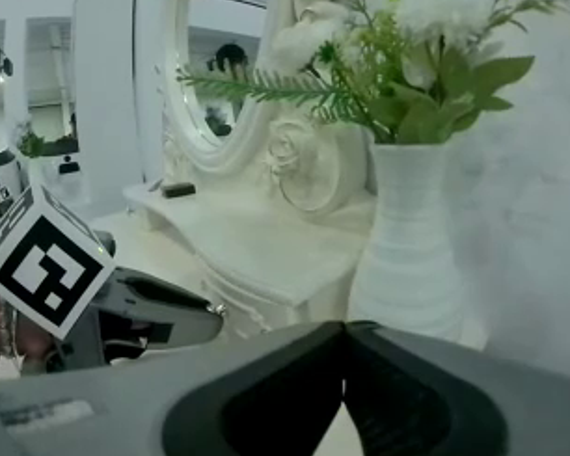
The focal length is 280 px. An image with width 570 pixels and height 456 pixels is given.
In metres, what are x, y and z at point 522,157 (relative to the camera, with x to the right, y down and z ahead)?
(0.201, -0.055, 0.181)

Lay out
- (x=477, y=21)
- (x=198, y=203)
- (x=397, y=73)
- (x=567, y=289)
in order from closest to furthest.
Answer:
(x=477, y=21) → (x=397, y=73) → (x=567, y=289) → (x=198, y=203)

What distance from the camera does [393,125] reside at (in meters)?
0.16

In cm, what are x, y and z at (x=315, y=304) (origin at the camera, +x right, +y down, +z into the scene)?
(2.5, 6.6, 24.2)

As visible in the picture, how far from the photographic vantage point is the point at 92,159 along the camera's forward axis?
1.09 metres

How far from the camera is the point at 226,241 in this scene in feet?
1.14

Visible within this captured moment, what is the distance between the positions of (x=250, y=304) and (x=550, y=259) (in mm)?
285

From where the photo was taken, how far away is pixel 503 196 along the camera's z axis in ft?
0.67

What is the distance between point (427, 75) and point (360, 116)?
53mm

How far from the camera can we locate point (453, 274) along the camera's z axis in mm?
192

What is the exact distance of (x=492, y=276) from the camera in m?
0.23

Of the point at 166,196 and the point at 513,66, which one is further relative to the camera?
the point at 166,196

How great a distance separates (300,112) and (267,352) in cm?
30.2

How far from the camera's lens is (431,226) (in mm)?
182

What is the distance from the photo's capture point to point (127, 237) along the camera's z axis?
673 millimetres

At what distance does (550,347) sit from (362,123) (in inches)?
11.50

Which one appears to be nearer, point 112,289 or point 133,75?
point 112,289

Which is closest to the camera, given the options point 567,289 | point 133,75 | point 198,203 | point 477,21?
point 477,21

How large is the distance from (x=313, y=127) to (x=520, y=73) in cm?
23.4

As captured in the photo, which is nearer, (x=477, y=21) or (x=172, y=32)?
(x=477, y=21)

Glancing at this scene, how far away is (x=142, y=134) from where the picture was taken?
3.681ft

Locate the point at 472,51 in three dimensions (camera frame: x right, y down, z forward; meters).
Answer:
(0.108, -0.104, 0.121)

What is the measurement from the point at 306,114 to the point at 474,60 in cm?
22.0
